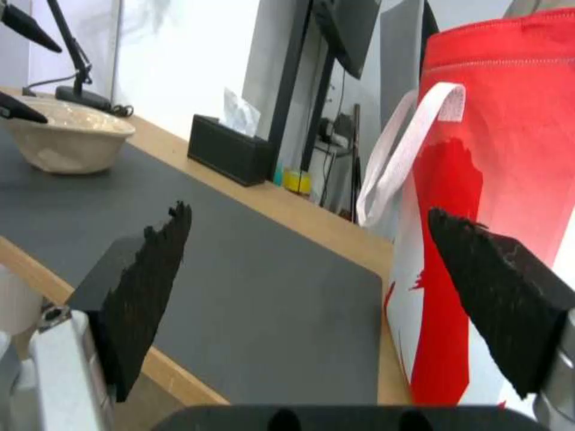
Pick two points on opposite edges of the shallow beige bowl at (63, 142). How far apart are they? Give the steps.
Physical size ≈ 12.5 cm
Opposite edges: (56, 172), (74, 104)
Apparent size = √((74 − 56)² + (172 − 104)²) = 70 px
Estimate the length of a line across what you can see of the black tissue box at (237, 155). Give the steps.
Physical size ≈ 25.1 cm
Opposite edges: (191, 134), (268, 169)
Apparent size = √((268 − 191)² + (169 − 134)²) = 85 px
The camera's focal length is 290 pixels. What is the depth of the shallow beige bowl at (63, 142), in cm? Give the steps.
Depth = focal length × physical size / apparent size = 290 × 12.5 / 70 = 51.8 cm
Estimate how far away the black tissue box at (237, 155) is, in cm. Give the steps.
Depth = focal length × physical size / apparent size = 290 × 25.1 / 85 = 85.6 cm
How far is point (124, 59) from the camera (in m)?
1.073
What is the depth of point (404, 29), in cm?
161.1
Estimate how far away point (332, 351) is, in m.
0.388
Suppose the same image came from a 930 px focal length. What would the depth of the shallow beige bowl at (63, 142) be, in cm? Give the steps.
Depth = focal length × physical size / apparent size = 930 × 12.5 / 70 = 166.1 cm
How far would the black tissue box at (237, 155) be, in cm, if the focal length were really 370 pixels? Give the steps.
Depth = focal length × physical size / apparent size = 370 × 25.1 / 85 = 109.3 cm
